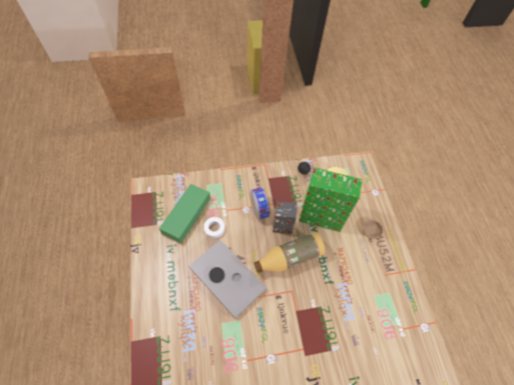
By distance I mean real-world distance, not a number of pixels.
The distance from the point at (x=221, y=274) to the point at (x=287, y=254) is 17 cm.
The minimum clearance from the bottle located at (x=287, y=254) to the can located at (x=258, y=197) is 9 cm.
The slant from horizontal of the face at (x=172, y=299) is 0 deg.
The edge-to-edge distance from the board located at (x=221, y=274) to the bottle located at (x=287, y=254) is 1 cm.
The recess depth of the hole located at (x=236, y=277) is 1 cm.
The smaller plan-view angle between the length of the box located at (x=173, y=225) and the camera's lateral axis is 63 deg.
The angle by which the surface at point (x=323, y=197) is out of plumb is 0 deg.
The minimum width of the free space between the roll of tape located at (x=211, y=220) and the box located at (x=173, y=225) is 3 cm.
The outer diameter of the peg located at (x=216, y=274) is 4 cm.
